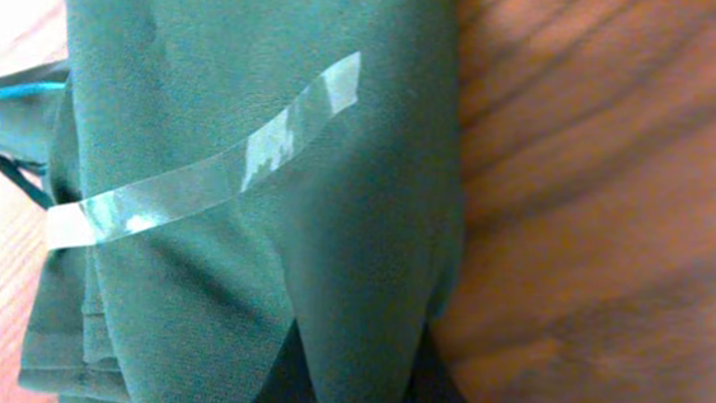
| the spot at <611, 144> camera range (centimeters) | 9 |
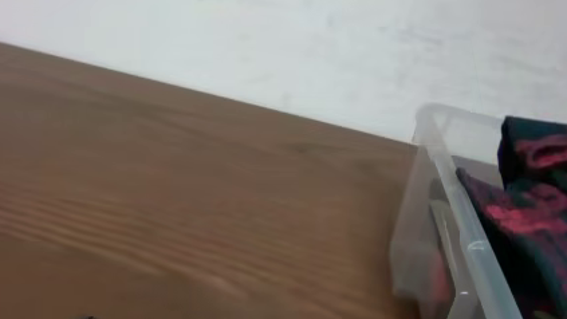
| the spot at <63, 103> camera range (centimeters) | 52 |
